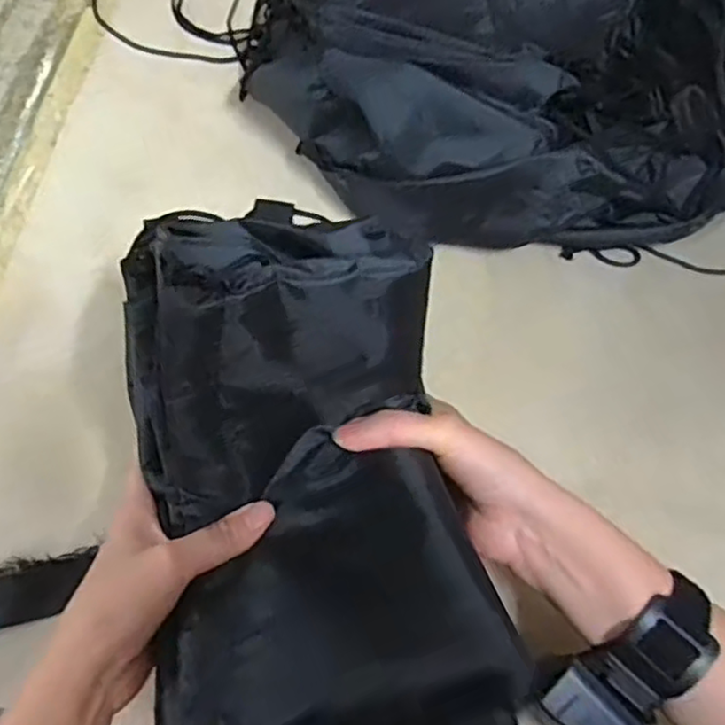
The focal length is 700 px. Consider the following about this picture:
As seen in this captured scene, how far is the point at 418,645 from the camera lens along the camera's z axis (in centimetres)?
28.2

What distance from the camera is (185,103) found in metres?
0.594

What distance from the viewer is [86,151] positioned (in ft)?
1.817

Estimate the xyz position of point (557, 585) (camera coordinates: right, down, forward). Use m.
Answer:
(0.098, 0.114, 0.379)

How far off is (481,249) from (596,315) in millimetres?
98

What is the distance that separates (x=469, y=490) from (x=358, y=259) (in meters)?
0.150

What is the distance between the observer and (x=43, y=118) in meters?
0.568

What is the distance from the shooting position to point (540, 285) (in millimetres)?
540

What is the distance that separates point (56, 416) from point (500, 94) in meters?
0.386

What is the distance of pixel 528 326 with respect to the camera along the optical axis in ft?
1.746

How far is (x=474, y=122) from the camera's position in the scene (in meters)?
0.503

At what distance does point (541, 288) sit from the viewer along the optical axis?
540mm

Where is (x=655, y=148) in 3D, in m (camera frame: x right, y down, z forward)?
(0.225, -0.170, 0.564)

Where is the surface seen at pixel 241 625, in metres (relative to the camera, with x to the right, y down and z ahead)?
(-0.055, 0.113, 0.305)

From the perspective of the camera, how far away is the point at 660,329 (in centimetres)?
54.8
